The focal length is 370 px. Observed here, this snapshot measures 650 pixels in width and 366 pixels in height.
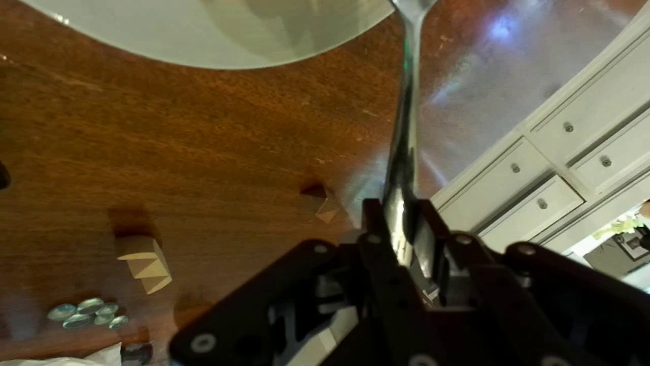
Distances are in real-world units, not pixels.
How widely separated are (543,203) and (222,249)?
147.9cm

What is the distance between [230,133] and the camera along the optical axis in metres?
0.244

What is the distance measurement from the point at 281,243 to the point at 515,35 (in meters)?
0.298

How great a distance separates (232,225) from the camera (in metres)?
0.336

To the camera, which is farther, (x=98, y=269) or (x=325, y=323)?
(x=98, y=269)

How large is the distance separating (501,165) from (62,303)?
1640 mm

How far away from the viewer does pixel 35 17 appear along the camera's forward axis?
0.477 feet

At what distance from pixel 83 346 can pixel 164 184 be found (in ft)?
0.846

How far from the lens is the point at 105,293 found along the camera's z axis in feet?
1.078

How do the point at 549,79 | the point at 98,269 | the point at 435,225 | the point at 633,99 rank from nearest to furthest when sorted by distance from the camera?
1. the point at 435,225
2. the point at 98,269
3. the point at 549,79
4. the point at 633,99

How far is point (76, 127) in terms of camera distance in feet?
0.624

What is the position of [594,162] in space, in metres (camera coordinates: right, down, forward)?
(0.991, -0.080, 1.385)

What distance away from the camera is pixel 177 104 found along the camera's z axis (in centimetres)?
20.7

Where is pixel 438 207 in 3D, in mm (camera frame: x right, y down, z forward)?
(531, 111, 1792)

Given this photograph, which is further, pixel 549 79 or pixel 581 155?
pixel 581 155

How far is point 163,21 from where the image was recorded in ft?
0.489

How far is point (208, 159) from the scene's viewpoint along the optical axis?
0.253m

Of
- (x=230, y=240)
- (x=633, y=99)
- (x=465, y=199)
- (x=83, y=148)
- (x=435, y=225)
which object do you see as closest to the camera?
(x=435, y=225)

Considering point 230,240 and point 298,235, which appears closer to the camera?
point 230,240

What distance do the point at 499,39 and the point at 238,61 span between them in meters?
0.228

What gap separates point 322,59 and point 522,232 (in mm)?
1554

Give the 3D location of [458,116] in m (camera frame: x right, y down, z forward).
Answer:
(0.129, -0.068, 0.368)

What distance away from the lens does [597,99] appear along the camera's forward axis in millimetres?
1396
